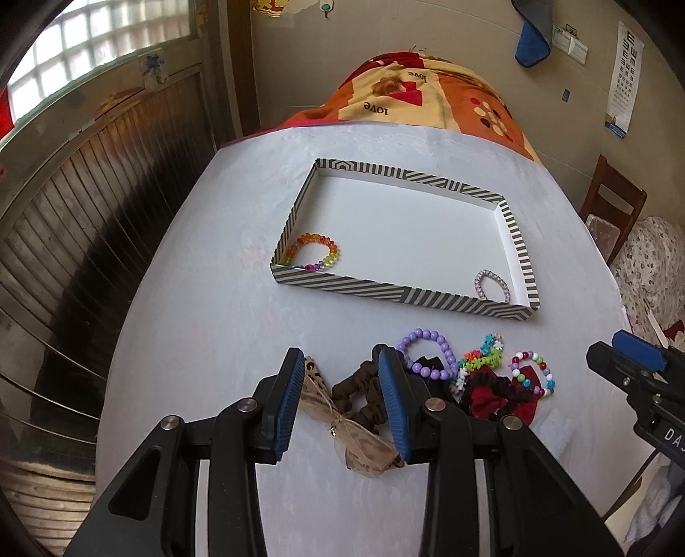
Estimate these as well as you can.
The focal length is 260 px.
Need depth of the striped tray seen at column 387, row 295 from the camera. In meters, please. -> Somewhere near 0.285m.
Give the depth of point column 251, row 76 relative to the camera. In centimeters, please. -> About 57.7cm from the camera.
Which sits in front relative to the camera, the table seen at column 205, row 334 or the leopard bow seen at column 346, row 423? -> The leopard bow, it seems.
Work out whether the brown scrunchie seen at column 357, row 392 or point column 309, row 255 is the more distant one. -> point column 309, row 255
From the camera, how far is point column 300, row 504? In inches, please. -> The depth is 6.9in.
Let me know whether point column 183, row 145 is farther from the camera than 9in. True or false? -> true
